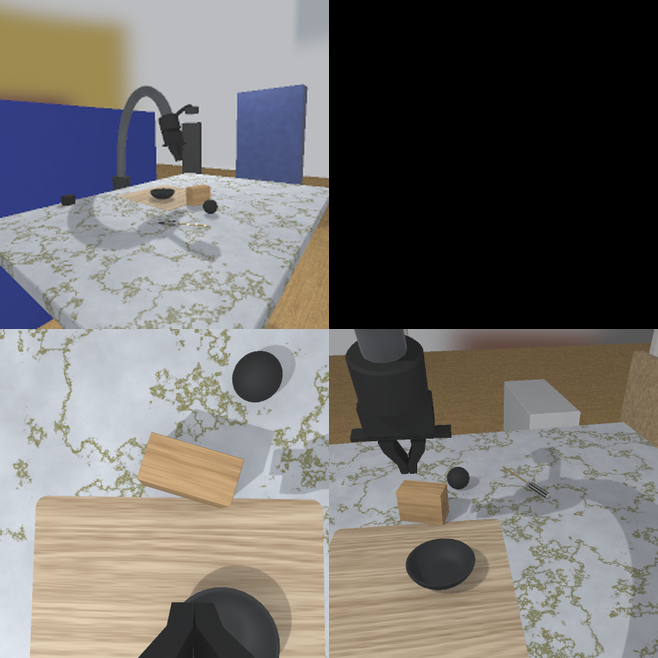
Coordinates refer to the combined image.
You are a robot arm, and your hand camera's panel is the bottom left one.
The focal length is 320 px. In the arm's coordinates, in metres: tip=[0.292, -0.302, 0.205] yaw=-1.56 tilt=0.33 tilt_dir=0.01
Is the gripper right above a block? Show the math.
Block: at (190, 471)
Where the gripper would land: (182, 569)
Error right in the image ~ 0.003 m
Error up in the image ~ 0.083 m
Image right, in the arm's axes = (cos(yaw), sin(yaw)) = (cos(-1.56), sin(-1.56)) = (0.011, -1.000)
Image up, in the arm's axes = (-sin(yaw), cos(yaw)) = (1.000, 0.011)
Move = error right * image right + error up * image up = 0.003 * (0.011, -1.000) + 0.083 * (1.000, 0.011) = (0.083, -0.002) m
Goal = tip + move = (0.292, -0.302) + (0.083, -0.002) = (0.375, -0.304) m
Distance to move = sqrt(0.083**2 + (-0.002)**2) = 0.083 m
Lined up (within 0.02 m)? 0.083 >= 0.02, so no
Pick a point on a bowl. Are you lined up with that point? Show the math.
Bowl: at (243, 619)
Where the gripper would land: (182, 569)
Error right in the image ~ 0.055 m
Error up in the image ~ -0.043 m
Image right, in the arm's axes = (cos(yaw), sin(yaw)) = (cos(-1.56), sin(-1.56)) = (0.011, -1.000)
Image up, in the arm's axes = (-sin(yaw), cos(yaw)) = (1.000, 0.011)
Move = error right * image right + error up * image up = 0.055 * (0.011, -1.000) + (-0.043) * (1.000, 0.011) = (-0.042, -0.055) m
Goal = tip + move = (0.292, -0.302) + (-0.042, -0.055) = (0.250, -0.357) m
Distance to move = sqrt((-0.042)**2 + (-0.055)**2) = 0.069 m
Lined up (within 0.02 m)? 0.069 >= 0.02, so no
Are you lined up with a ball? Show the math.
Ball: at (257, 376)
Where the gripper would land: (182, 569)
Error right in the image ~ 0.058 m
Error up in the image ~ 0.164 m
Image right, in the arm's axes = (cos(yaw), sin(yaw)) = (cos(-1.56), sin(-1.56)) = (0.011, -1.000)
Image up, in the arm's axes = (-sin(yaw), cos(yaw)) = (1.000, 0.011)
Move = error right * image right + error up * image up = 0.058 * (0.011, -1.000) + 0.164 * (1.000, 0.011) = (0.165, -0.056) m
Goal = tip + move = (0.292, -0.302) + (0.165, -0.056) = (0.457, -0.358) m
Distance to move = sqrt(0.165**2 + (-0.056)**2) = 0.174 m
Lined up (within 0.02 m)? 0.174 >= 0.02, so no
